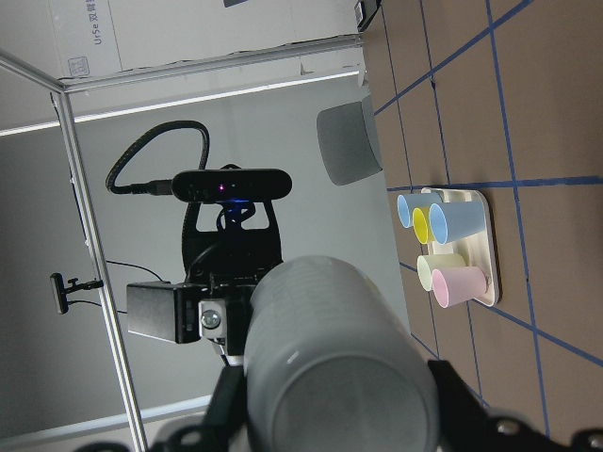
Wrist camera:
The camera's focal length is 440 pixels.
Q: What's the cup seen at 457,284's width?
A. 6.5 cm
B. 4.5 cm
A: A.
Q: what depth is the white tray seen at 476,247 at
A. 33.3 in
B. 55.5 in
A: A.
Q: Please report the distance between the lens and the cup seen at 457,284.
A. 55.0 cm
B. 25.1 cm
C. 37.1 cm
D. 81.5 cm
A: D.
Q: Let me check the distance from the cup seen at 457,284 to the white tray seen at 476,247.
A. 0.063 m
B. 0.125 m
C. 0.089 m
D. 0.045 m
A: C.
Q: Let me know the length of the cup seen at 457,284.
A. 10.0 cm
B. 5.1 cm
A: A.
